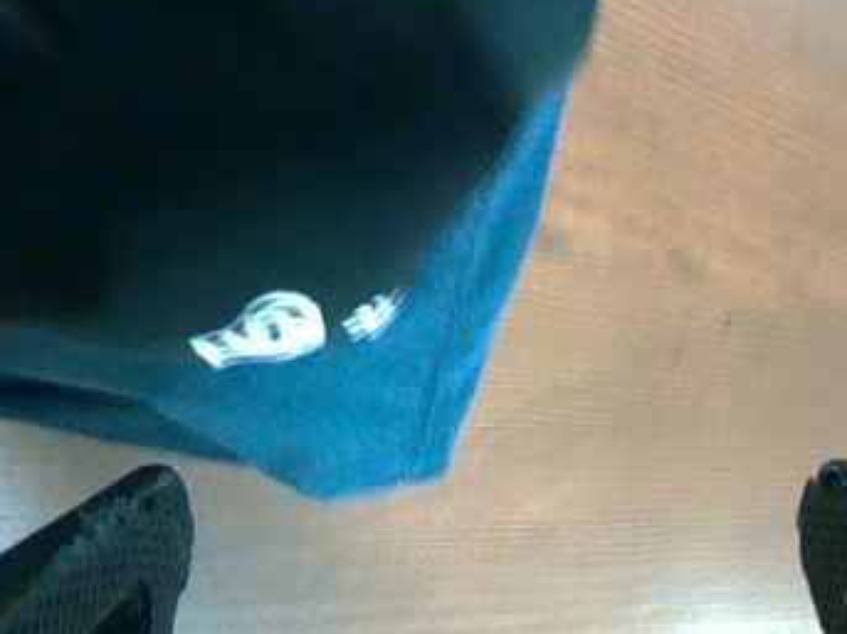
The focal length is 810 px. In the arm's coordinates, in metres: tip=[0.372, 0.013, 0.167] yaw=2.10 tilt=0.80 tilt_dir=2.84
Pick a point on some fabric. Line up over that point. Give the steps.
Fabric: at (144, 48)
Where the gripper would land: (220, 391)
Gap right in the image ~ -0.023 m
Gap up in the image ~ 0.067 m
Image right, in the arm's axes = (cos(yaw), sin(yaw)) = (cos(2.10), sin(2.10)) = (-0.505, 0.863)
Image up, in the arm's axes = (-sin(yaw), cos(yaw)) = (-0.863, -0.505)
Move = gap right * image right + gap up * image up = -0.023 * (-0.505, 0.863) + 0.067 * (-0.863, -0.505) = (-0.046, -0.054) m
Target = tip + move = (0.372, 0.013) + (-0.046, -0.054) = (0.326, -0.041) m
Distance to move = sqrt((-0.046)**2 + (-0.054)**2) = 0.071 m
Lined up already (within 0.02 m)? 0.071 >= 0.02, so no
